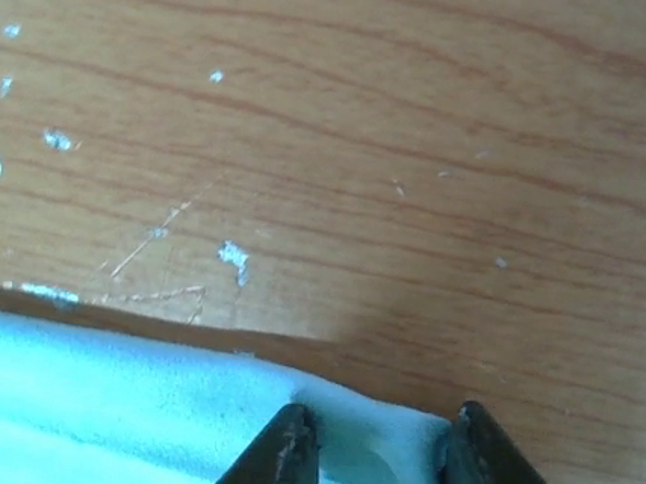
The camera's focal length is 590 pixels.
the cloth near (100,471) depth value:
0.110 m
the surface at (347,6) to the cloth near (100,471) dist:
0.090 m
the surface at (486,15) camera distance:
0.081 m
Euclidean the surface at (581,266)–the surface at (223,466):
0.068 m
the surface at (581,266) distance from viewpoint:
0.086 m
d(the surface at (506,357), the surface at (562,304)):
0.012 m
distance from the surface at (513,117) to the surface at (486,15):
0.015 m
